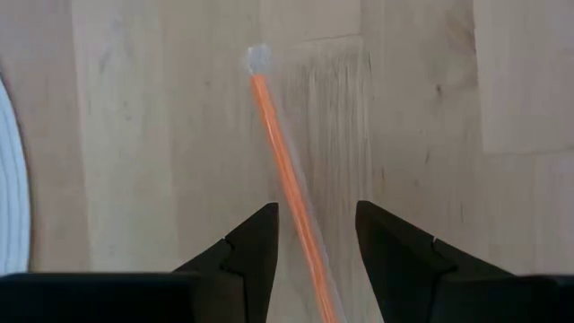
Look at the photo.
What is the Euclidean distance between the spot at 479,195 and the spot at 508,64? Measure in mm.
57 millimeters
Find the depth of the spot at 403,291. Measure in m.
0.071 meters
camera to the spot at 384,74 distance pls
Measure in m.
0.126 meters
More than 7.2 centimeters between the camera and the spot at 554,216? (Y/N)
Y
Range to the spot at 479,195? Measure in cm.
12.3 centimeters
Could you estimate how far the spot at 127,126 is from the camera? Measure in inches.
5.4 inches
